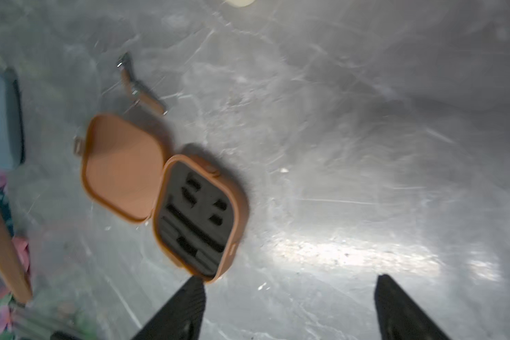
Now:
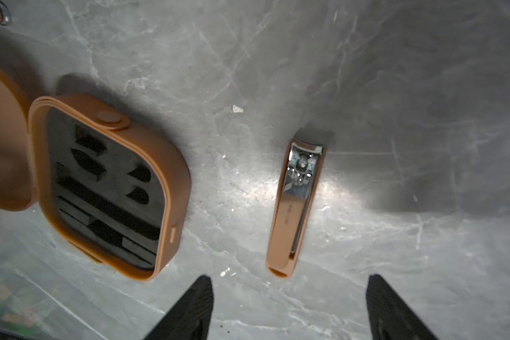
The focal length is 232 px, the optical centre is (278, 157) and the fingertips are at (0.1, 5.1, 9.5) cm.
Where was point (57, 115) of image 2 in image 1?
[180, 166]
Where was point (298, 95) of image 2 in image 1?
[320, 165]
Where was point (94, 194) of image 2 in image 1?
[184, 217]
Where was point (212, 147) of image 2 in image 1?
[266, 192]
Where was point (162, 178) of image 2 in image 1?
[235, 206]
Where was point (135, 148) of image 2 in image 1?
[222, 187]
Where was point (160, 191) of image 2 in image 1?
[231, 216]
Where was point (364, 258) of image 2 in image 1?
[361, 280]
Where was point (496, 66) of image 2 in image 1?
[428, 157]
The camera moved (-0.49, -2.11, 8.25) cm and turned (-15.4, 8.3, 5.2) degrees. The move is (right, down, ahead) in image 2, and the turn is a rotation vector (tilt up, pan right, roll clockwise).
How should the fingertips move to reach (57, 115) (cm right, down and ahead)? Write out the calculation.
Match in image 1: (180, 166)
Lens distortion: small
Corrected for the turn = (180, 166) rotated by (15.4, -8.3, -5.2) degrees = (133, 112)
Disparity in x = 133 - 57 = 76 px
Pixels from centre = 133 - 278 = -145 px
Depth = (focal length × move right - pixels from centre × move ahead) / disparity = (232 × (-0.49) - (-145) × 8.25) / 76 = (-113.68 - (-1196.25)) / 76 = 1082.57 / 76 = 14.2 cm
Right of the camera ≈ -13.5 cm
Down from the camera ≈ -2.4 cm
From the fingertips = (right, down, depth) - fingertips = (-13.5, -2.4, 14.2) - (0.1, 5.1, 9.5) = (-13.6, -7.5, 4.7) cm
Would the fingertips close on that exact spot? no
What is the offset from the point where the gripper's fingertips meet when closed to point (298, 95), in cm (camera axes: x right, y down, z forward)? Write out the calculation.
Match in image 1: (320, 165)
Lens distortion: small
Corrected for the turn = (320, 165) rotated by (15.4, -8.3, -5.2) degrees = (284, 100)
Disparity in x = 284 - 298 = -14 px
Pixels from centre = 284 - 278 = 6 px
Depth = (focal length × move right - pixels from centre × move ahead) / disparity = (232 × (-0.49) - 6 × 8.25) / (-14) = (-113.68 - 49.5) / (-14) = -163.18 / (-14) = 11.7 cm
Right of the camera ≈ 1.0 cm
Down from the camera ≈ -2.9 cm
From the fingertips = (right, down, depth) - fingertips = (1.0, -2.9, 11.7) - (0.1, 5.1, 9.5) = (0.9, -8.0, 2.2) cm
Would the fingertips close on that exact spot? no
